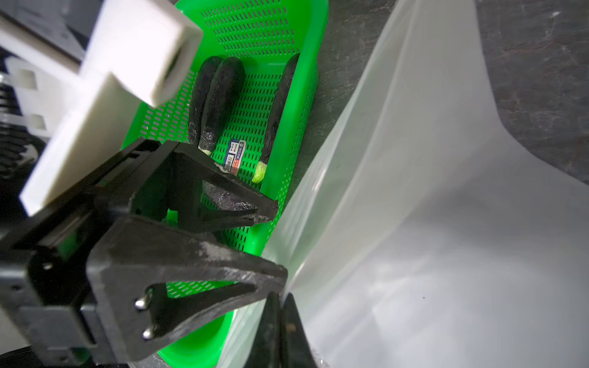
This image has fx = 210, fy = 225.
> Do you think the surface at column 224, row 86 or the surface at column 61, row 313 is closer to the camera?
The surface at column 61, row 313
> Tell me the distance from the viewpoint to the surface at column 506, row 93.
18.4cm
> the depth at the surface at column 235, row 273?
9.3cm
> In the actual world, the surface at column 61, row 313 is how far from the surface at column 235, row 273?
6.1cm
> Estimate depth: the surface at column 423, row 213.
19.3cm
